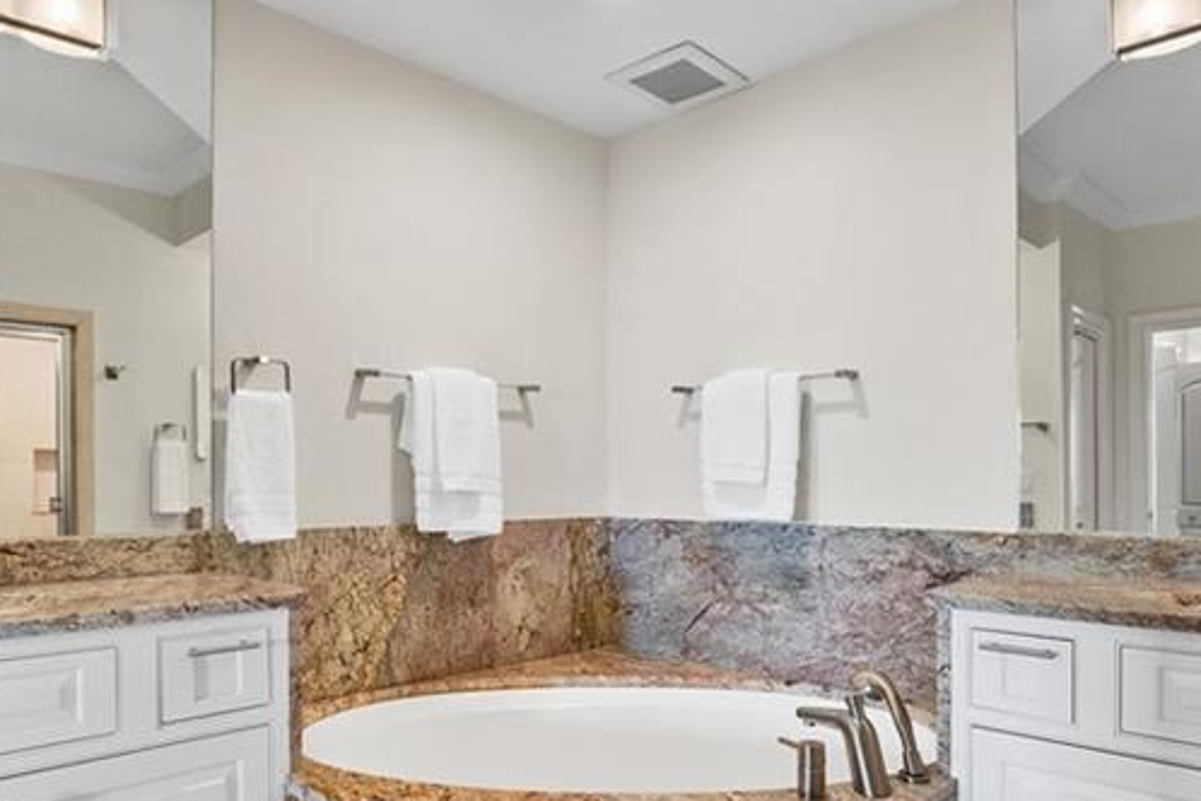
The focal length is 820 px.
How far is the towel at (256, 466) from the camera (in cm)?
215.7
